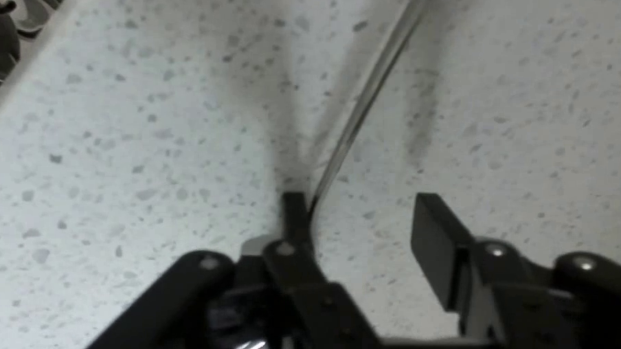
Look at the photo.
**Question:** Give me the depth of the spot at pixel (500,20). Give it in millimetres. Tell me briefly.
**Answer:** 155 mm from the camera.

**Question:** the depth at the metal fork at (396,46) (millimetres)? Tell me briefly.
**Answer:** Depth: 148 mm.

**Question:** What depth does the camera see the spot at pixel (9,258) at (millimetres)? Tell me briefly.
**Answer:** Estimated at 146 mm.

**Question:** How far from the metal fork at (396,46) is the spot at pixel (186,16) (millimetres)? Tell me briefly.
**Answer:** approx 60 mm

**Question:** For this image, determine the depth of the spot at pixel (186,16). Give it in millimetres. Answer in a sentence.
**Answer:** It's roughly 124 mm from the lens.

**Question:** What's the camera depth reading for the spot at pixel (486,42) (millimetres)? Tell me briefly.
**Answer:** Somewhere near 158 mm.

**Question:** Distance of the spot at pixel (130,316) from the lens (millimetres)? Tell me briefly.
**Answer:** Roughly 96 mm from the viewpoint.

**Question:** If you stretched a string from the spot at pixel (205,281) straight to the spot at pixel (106,157), how long would it be (millimetres)? Tell me briefly.
**Answer:** About 53 mm, straight-line.

